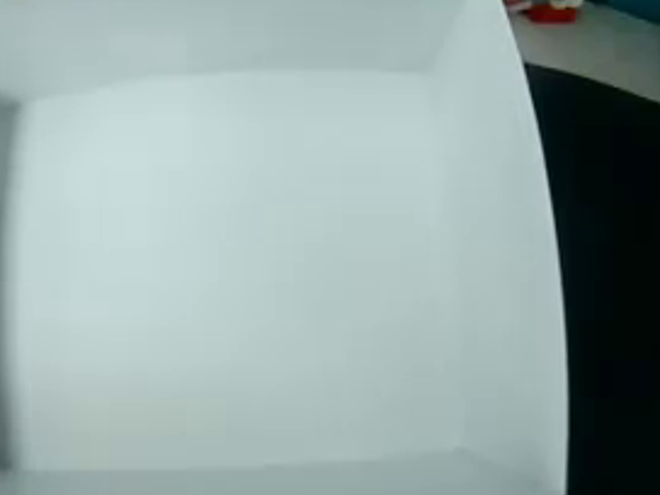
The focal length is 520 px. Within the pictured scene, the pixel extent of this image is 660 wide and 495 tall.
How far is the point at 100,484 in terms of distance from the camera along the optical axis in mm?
265

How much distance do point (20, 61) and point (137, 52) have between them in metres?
0.086

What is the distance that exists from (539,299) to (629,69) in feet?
5.120

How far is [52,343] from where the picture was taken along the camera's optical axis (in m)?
0.320

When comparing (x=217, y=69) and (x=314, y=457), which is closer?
(x=314, y=457)

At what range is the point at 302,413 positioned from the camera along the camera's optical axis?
1.075 ft

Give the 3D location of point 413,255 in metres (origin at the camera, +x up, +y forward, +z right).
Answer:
(-0.005, 0.362, 0.059)

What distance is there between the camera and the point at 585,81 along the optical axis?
0.423m

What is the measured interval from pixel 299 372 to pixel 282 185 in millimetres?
131

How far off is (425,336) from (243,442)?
0.475 ft

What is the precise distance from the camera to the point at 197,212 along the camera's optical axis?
1.155ft

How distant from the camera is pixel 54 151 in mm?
353

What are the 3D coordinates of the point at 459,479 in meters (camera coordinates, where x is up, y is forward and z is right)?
(-0.120, 0.248, 0.072)

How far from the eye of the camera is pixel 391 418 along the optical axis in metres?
0.334

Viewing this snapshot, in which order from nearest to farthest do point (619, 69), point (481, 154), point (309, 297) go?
1. point (481, 154)
2. point (309, 297)
3. point (619, 69)

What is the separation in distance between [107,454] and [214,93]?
27.6 centimetres

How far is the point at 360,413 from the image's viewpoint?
33.2cm

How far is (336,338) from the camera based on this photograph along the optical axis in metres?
0.342

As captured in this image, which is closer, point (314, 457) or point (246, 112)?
point (314, 457)

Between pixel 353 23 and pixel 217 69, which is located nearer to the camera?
pixel 353 23

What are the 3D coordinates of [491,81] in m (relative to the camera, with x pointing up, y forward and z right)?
(0.100, 0.280, 0.093)

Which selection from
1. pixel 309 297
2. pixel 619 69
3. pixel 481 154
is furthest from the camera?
pixel 619 69

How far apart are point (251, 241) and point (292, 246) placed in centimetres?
2.8
